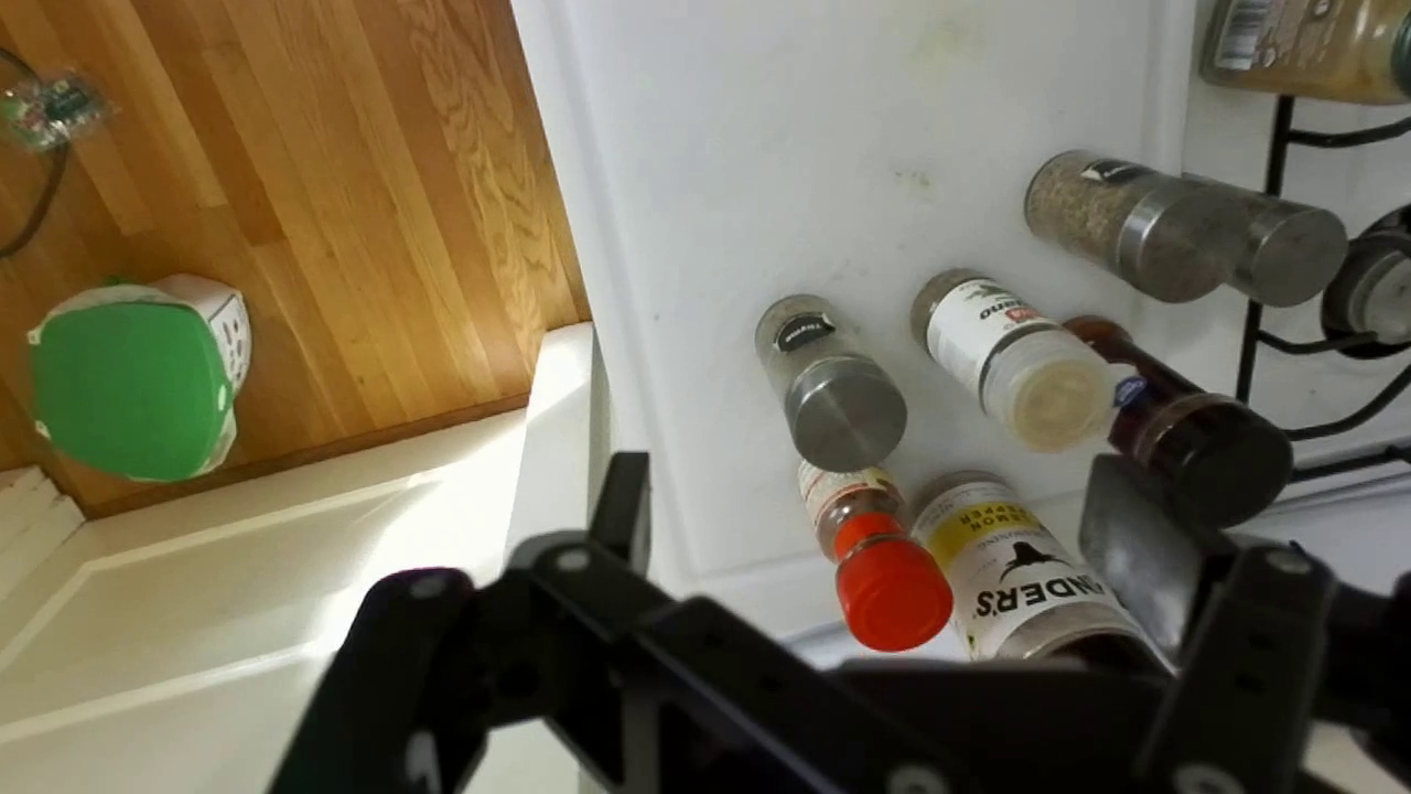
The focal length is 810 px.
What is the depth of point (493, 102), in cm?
120.7
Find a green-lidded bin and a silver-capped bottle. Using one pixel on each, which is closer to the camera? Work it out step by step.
Green-lidded bin: at (127, 381), depth: about 111.5 cm
Silver-capped bottle: at (828, 381), depth: about 30.4 cm
Depths: 30.4 < 111.5
Closer: silver-capped bottle
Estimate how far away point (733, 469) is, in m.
0.419
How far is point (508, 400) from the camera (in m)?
1.431
